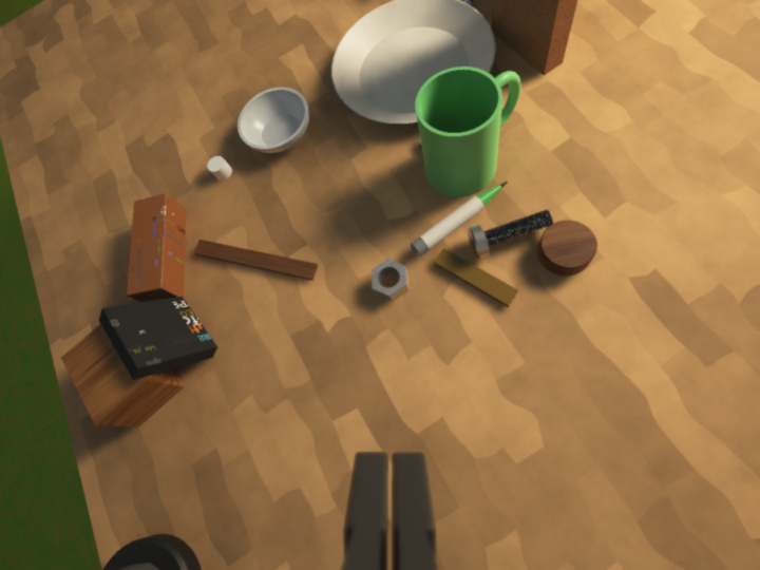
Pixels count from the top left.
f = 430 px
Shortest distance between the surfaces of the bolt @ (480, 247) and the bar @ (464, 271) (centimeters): 0.7 cm
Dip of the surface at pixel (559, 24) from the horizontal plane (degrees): 89°
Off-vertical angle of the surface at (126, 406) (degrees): 1°
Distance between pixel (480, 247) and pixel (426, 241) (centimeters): 5.2 cm
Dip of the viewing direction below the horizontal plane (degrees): 67°
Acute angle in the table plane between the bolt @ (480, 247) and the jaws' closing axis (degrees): 16°
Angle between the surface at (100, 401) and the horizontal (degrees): 0°
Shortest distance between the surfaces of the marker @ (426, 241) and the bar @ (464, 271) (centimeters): 0.8 cm
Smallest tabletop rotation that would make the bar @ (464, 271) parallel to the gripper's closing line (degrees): 36°
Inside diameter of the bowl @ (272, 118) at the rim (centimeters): 7.6 cm
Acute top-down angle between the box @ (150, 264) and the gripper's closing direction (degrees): 81°
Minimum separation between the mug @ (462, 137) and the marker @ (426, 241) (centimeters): 0.7 cm
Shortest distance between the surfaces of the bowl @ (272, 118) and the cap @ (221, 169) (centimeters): 3.1 cm
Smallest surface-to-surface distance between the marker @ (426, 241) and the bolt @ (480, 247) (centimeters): 1.1 cm
